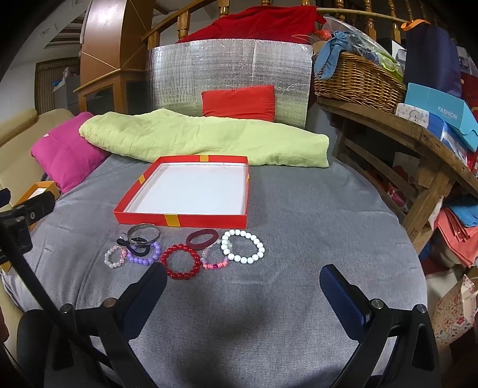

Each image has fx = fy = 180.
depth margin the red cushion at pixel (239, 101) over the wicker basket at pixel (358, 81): 41.5cm
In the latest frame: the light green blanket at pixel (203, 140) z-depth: 52.5cm
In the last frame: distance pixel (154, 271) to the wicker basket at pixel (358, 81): 80.7cm
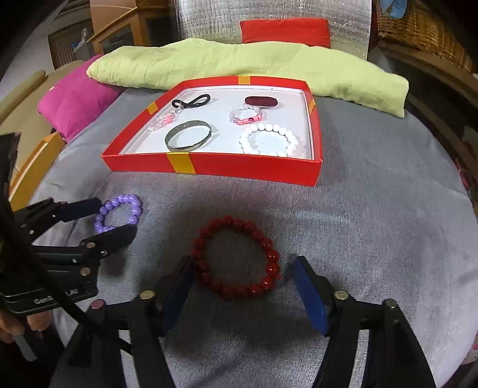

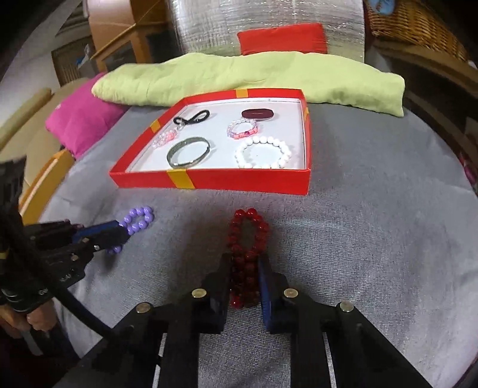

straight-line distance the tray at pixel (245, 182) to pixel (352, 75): 35.9cm
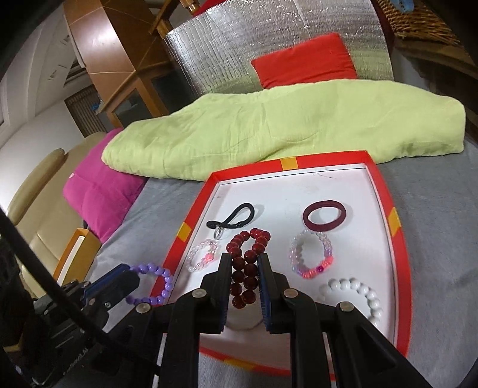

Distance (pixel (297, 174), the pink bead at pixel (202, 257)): 18.4cm
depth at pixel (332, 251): 16.4cm
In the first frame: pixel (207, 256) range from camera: 26.4cm
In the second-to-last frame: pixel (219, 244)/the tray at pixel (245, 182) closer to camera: pixel (219, 244)
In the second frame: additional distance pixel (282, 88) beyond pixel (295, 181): 13.9cm
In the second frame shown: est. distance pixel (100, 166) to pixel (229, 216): 23.7cm
